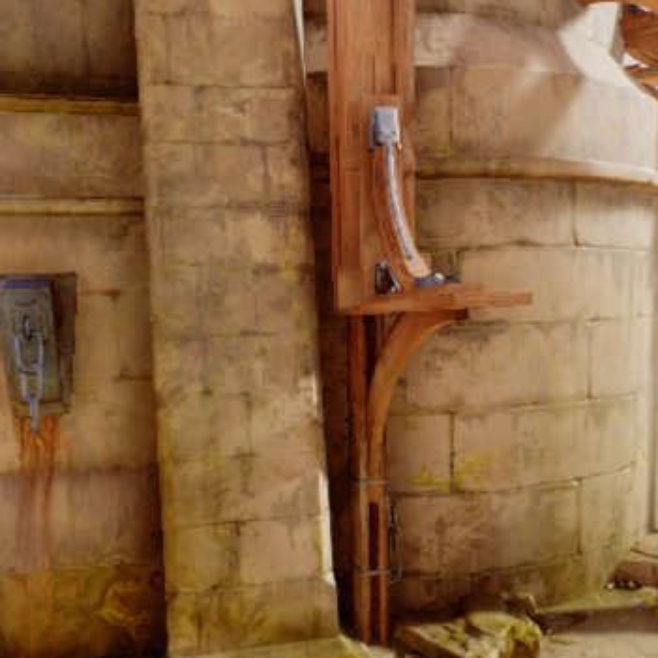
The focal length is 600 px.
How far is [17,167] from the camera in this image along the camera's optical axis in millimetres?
3886

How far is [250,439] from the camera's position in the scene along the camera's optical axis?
3780 millimetres

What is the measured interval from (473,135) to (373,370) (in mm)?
1829

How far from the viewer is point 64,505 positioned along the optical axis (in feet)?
12.5

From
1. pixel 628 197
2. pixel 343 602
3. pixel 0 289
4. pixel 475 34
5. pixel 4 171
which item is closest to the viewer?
pixel 0 289

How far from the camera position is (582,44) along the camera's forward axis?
17.5 feet

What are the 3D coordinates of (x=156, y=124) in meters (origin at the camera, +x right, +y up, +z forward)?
(-1.11, 1.27, 3.85)

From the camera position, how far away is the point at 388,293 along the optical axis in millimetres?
3505

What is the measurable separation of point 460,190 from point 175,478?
9.15ft

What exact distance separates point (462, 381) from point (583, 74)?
2442 millimetres

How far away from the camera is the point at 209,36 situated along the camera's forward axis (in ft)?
13.2

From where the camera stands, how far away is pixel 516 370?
457 cm

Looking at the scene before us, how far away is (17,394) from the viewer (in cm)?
376

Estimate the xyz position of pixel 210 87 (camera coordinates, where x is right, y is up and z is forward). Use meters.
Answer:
(-0.78, 1.53, 3.98)

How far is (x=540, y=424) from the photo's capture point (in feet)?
15.3

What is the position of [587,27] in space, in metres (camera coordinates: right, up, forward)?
(2.11, 2.47, 5.53)

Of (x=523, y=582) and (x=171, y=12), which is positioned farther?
(x=523, y=582)

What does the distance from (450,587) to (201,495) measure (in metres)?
2.09

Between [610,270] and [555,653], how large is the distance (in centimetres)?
287

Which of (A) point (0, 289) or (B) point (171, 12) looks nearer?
(A) point (0, 289)

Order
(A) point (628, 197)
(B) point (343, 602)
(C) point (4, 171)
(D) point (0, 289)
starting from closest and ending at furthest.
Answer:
1. (D) point (0, 289)
2. (C) point (4, 171)
3. (B) point (343, 602)
4. (A) point (628, 197)

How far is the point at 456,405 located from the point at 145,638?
270 centimetres

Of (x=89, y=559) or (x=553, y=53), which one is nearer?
(x=89, y=559)
